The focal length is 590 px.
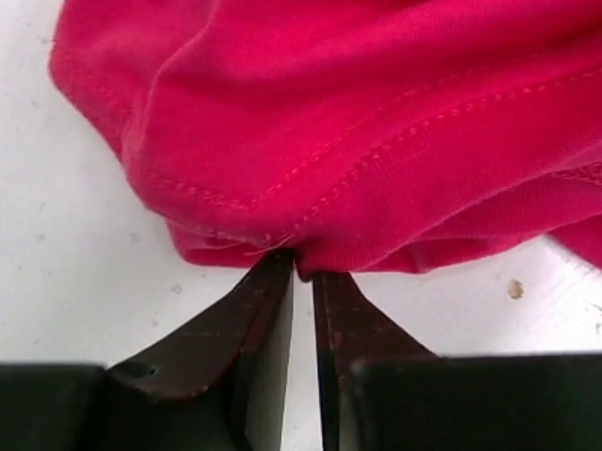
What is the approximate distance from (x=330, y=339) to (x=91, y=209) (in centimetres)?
10.9

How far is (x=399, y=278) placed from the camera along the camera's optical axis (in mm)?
167

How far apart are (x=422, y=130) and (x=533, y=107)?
0.02 meters

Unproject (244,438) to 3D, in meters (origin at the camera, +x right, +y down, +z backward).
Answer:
(-0.008, 0.029, -0.082)

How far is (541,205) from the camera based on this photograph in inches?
5.23

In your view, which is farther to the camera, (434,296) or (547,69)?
(434,296)

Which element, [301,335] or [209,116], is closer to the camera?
[209,116]

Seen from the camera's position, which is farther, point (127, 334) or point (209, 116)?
point (127, 334)

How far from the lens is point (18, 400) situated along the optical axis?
0.03m

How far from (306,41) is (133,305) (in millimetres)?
105

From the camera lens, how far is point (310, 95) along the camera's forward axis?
11.2cm

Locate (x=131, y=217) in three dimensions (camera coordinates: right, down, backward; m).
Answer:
(-0.049, -0.003, -0.172)

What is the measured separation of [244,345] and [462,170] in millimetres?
52

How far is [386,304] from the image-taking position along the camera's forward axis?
16.9 centimetres

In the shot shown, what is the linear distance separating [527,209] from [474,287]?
38 mm

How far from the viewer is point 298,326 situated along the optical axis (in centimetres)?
17.4

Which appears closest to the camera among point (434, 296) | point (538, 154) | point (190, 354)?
point (190, 354)

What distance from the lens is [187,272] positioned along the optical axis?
0.17 m

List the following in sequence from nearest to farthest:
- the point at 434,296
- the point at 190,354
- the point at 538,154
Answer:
the point at 190,354, the point at 538,154, the point at 434,296

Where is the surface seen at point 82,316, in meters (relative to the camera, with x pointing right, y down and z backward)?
(-0.066, 0.027, -0.182)

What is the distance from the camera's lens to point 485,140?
0.348 ft

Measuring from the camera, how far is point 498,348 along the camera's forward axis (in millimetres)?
168

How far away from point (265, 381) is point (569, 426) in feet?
0.26
